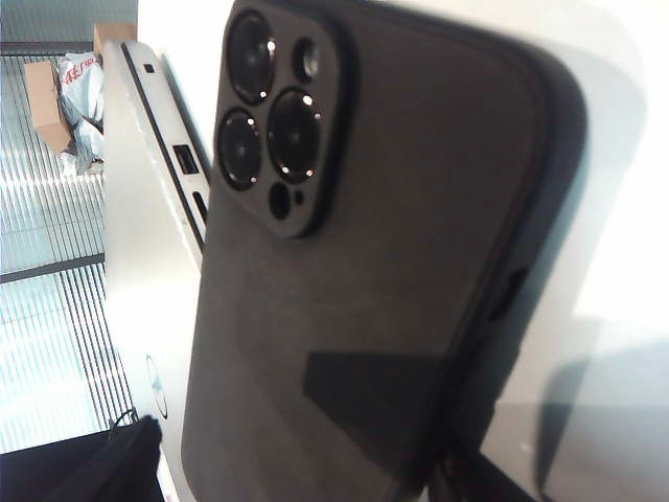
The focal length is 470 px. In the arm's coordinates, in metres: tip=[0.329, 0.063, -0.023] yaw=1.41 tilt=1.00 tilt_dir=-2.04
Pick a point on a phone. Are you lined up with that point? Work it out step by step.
Phone: at (398, 146)
Spot straight below the gripper: (320, 424)
Gap right in the picture ≈ 0.018 m
Gap up in the picture ≈ 0.058 m
Picture right, in the arm's axes = (cos(yaw), sin(yaw)) = (cos(1.41), sin(1.41)) = (0.160, 0.987)
Picture up, in the arm's axes = (-sin(yaw), cos(yaw)) = (-0.987, 0.160)
Move = gap right × picture right + gap up × picture up = 0.018 × (0.160, 0.987) + 0.058 × (-0.987, 0.160) = (-0.054, 0.027) m
Goal = tip + move = (0.329, 0.063) + (-0.054, 0.027) = (0.275, 0.090) m
Distance to move = √((-0.054)² + 0.027²) = 0.060 m
Lined up (within 0.02 m)? 0.060 ≥ 0.02, so no
